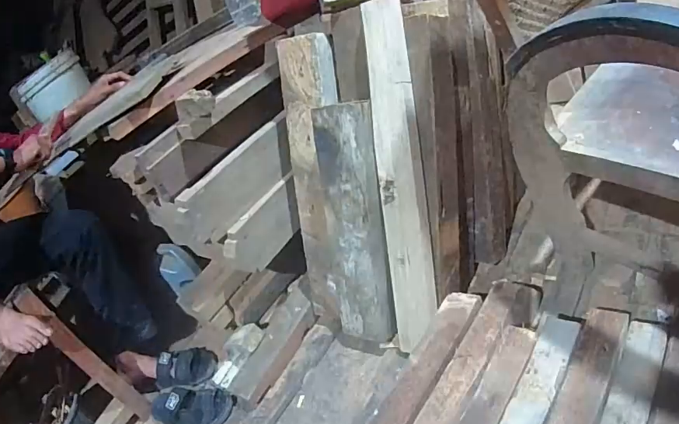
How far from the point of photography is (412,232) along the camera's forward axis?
3.018ft

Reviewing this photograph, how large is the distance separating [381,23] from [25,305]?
994mm

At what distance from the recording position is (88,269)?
1096 mm

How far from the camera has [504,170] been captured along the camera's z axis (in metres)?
1.044

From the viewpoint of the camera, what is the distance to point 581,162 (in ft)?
2.408

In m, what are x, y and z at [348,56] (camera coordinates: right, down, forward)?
(0.015, -0.332, 0.980)

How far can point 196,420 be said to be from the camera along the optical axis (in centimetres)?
105.0

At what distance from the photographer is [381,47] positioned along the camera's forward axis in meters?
0.892

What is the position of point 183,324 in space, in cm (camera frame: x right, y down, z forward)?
(-46.2, 32.1, 132.3)

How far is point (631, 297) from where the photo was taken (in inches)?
33.31

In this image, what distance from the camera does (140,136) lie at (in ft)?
4.195

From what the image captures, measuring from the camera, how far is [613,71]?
83.1 cm

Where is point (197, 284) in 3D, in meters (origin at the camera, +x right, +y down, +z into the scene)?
(-0.372, 0.184, 1.202)

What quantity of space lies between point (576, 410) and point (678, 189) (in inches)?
14.72

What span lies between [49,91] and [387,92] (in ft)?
4.361

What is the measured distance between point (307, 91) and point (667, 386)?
2.928ft

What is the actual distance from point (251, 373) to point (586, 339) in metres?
0.778

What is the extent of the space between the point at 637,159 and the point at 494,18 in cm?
31.7
